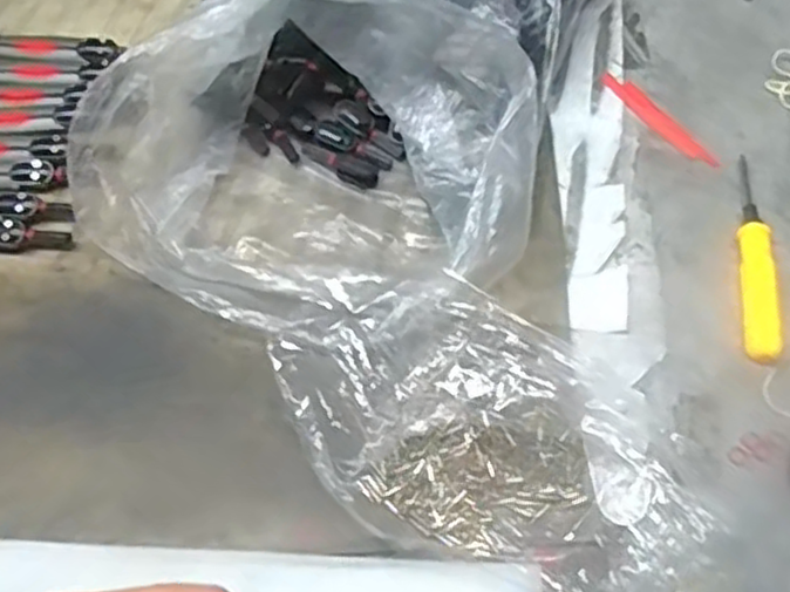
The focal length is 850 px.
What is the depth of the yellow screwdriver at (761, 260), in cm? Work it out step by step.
Edges: (744, 156), (758, 363)
True span parallel to the image plane ≈ 10.0 cm
Span in the image = √((758 - 744)² + (363 - 156)²) = 207 px
Depth = focal length · true span / span in the image = 850 · 10.0 / 207 = 41.1 cm
